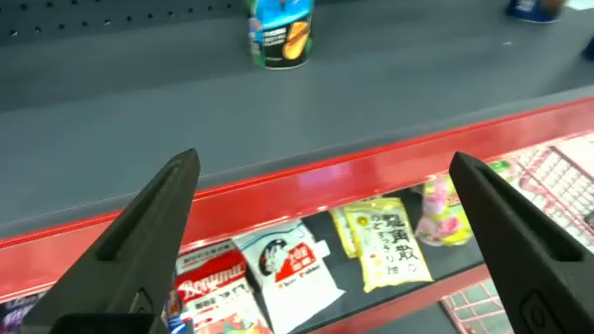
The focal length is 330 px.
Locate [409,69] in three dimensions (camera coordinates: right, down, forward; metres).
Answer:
(0.116, -0.100, 0.333)

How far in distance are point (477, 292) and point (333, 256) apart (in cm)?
68.6

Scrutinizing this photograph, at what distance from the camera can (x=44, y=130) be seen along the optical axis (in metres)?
0.28

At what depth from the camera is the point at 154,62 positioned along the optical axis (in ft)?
1.18

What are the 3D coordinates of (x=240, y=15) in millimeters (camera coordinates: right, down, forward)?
(-76, -205, 446)

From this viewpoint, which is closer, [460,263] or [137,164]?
[137,164]

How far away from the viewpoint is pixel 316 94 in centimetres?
30.3

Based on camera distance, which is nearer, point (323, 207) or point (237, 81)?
point (323, 207)

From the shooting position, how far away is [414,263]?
61.2 centimetres

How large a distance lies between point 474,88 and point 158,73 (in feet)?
1.03

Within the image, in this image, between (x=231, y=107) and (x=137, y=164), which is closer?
(x=137, y=164)

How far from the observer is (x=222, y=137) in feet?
0.86

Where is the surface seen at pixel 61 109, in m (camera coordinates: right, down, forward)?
(-0.215, -0.052, 0.299)

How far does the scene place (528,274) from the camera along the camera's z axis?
8.2 cm

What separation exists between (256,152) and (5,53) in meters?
0.35

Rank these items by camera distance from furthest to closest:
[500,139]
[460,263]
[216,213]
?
[460,263], [500,139], [216,213]

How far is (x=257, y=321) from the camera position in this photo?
53.9 cm

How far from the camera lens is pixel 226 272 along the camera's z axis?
566 mm

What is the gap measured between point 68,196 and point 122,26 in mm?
283

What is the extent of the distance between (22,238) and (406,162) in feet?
0.88

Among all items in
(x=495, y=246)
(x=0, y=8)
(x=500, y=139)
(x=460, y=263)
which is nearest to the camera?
(x=495, y=246)

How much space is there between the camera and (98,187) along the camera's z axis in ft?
0.74

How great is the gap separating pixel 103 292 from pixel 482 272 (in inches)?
28.56
